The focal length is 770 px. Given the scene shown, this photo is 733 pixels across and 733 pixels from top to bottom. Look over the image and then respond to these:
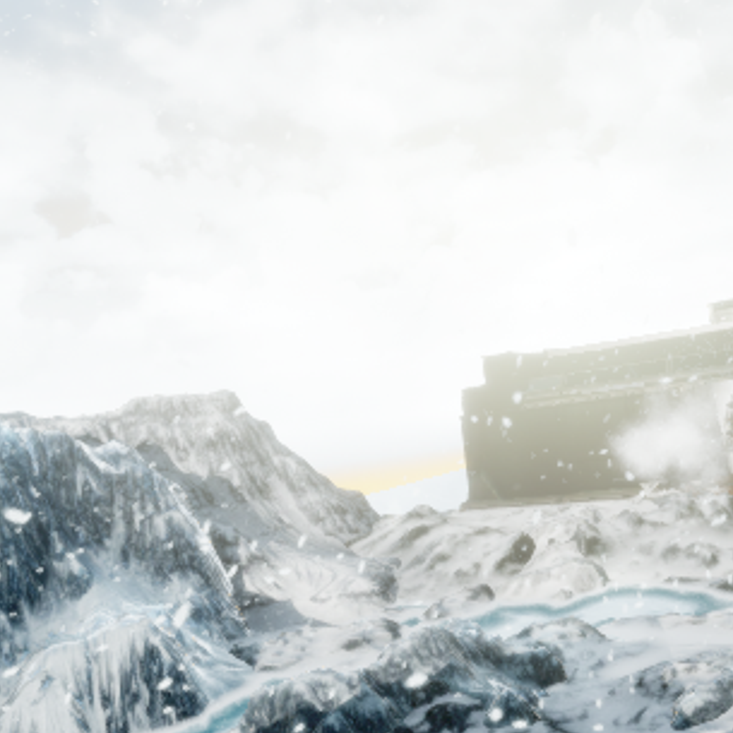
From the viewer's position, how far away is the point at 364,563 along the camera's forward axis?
21.1m

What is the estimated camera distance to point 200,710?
558 inches

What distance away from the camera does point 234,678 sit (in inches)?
608

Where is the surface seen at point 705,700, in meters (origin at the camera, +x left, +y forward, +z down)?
(-4.25, 9.93, 4.03)

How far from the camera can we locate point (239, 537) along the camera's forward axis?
2127 cm

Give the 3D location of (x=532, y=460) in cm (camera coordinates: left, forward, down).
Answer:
(-548, 2526, 288)

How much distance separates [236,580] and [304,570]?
5.19 ft

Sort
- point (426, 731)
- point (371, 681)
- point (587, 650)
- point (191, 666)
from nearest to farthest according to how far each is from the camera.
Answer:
point (426, 731) → point (371, 681) → point (587, 650) → point (191, 666)

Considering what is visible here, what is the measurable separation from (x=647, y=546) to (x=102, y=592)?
1165cm

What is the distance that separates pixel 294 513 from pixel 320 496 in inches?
42.7

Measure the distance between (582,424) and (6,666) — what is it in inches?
611

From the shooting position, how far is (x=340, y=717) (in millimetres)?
10392

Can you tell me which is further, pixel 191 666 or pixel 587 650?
pixel 191 666

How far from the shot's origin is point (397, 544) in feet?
74.1

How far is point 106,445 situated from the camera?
23.4m

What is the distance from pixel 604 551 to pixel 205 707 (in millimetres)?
9017

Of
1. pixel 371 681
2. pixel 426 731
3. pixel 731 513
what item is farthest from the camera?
pixel 731 513

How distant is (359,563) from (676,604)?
815 cm

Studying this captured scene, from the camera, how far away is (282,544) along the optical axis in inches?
872

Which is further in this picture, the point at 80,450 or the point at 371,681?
the point at 80,450

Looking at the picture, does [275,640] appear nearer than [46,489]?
Yes

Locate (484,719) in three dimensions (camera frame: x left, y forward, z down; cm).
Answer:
(-156, 1037, 419)

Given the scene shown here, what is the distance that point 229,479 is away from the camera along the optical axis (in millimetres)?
24114
